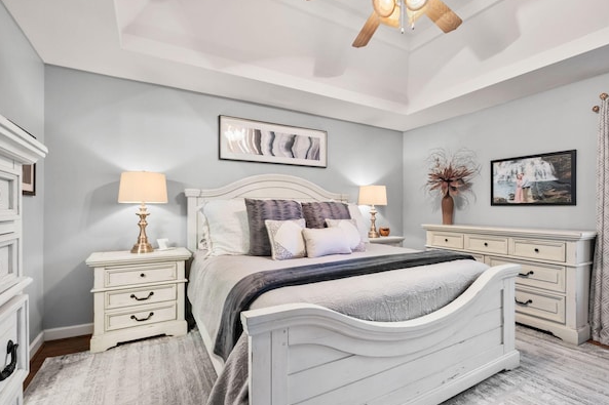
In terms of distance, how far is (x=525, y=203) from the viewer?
3.09 meters

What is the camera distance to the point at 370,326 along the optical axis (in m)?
1.31

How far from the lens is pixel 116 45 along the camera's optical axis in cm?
223

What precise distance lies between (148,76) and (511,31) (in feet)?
10.5

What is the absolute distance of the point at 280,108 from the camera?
347cm

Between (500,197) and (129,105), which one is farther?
(500,197)

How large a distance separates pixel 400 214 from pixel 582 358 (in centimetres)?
259

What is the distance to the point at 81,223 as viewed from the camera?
2.58 metres

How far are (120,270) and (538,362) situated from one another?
313cm

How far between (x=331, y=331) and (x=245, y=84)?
241 cm

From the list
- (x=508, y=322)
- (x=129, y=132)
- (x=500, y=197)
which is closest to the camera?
(x=508, y=322)

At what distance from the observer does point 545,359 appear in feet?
6.96

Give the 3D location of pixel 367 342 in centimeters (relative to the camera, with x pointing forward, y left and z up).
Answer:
(134, -28, -64)

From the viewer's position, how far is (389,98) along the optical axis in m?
3.57

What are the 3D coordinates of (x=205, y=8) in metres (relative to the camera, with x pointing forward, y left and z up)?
(2.34, 0.77, 1.52)

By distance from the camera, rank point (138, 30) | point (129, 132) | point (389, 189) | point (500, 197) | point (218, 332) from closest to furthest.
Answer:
point (218, 332), point (138, 30), point (129, 132), point (500, 197), point (389, 189)

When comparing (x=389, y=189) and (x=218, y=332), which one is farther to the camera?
(x=389, y=189)

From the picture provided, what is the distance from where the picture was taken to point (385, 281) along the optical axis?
1.58 meters

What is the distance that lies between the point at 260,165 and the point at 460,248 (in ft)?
7.89

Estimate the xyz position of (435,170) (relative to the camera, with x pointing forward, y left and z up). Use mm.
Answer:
(3971, -1760, 425)

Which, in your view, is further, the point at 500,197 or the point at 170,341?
the point at 500,197

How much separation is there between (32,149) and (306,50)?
2.47 meters

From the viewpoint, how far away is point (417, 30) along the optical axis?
302 cm
